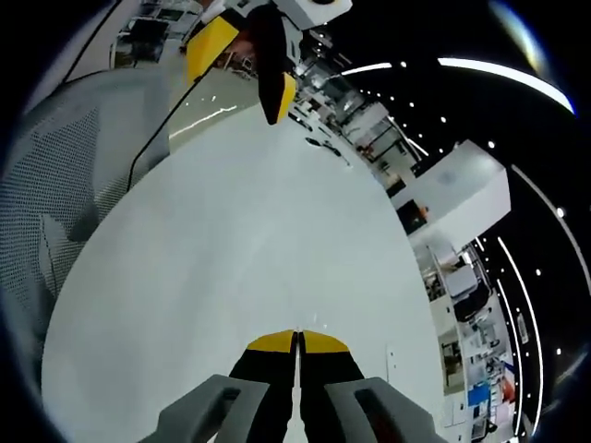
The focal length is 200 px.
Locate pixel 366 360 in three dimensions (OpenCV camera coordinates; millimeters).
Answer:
(137, 245, 308)

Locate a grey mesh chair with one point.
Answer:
[55,194]

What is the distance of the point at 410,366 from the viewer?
0.395 meters

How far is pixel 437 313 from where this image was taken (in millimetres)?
1726

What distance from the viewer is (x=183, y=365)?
139 mm

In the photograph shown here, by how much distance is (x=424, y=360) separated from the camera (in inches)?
18.57

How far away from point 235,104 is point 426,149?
205.32 inches

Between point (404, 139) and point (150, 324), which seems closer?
point (150, 324)

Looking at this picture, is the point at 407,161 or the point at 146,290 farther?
the point at 407,161

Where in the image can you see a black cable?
[155, 135]

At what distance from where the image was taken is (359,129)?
5.330 meters

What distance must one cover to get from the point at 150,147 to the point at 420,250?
3.202 m

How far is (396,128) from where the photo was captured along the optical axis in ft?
15.979

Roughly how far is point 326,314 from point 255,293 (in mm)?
136

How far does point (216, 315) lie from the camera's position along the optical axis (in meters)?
0.198

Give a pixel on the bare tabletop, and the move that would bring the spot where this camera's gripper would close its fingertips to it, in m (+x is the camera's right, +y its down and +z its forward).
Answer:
[240,240], offset (-0.094, -0.049, 0.153)

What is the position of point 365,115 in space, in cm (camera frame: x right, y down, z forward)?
(216.5, -377.8, 499.0)

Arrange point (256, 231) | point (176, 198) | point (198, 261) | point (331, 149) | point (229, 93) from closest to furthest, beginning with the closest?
point (198, 261)
point (176, 198)
point (256, 231)
point (331, 149)
point (229, 93)

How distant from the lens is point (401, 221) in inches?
102.03

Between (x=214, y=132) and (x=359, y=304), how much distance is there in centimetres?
51.6
